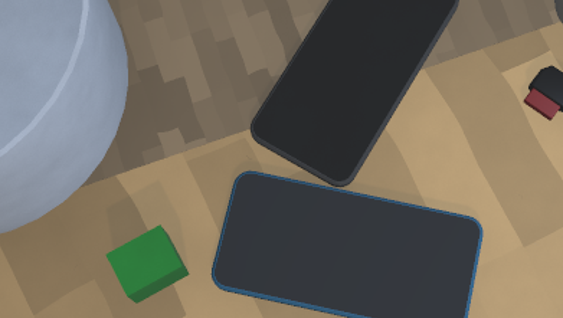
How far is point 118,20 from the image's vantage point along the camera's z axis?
0.689 meters

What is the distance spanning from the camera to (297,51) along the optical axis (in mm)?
668

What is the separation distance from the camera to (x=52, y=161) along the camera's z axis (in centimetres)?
60.2

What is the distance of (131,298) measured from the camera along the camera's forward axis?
0.624 m

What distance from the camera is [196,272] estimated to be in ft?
2.112
